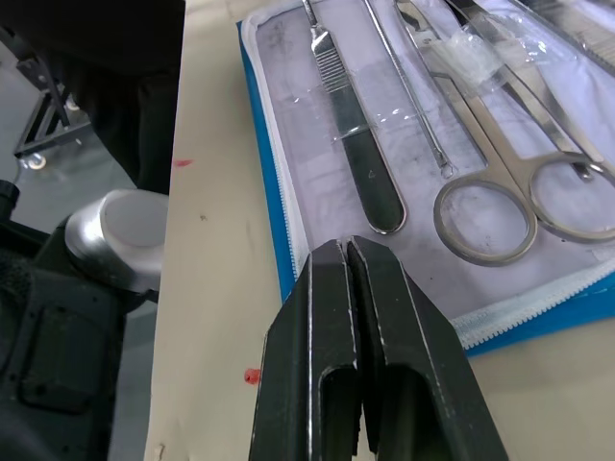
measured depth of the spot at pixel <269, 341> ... 64 mm
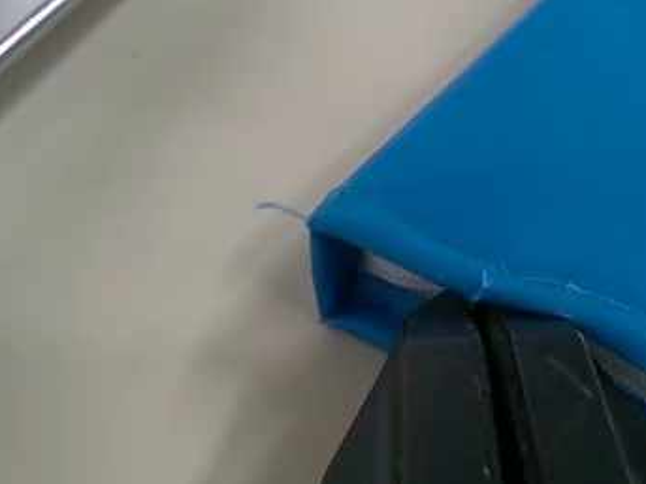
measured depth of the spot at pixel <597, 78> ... 116 mm
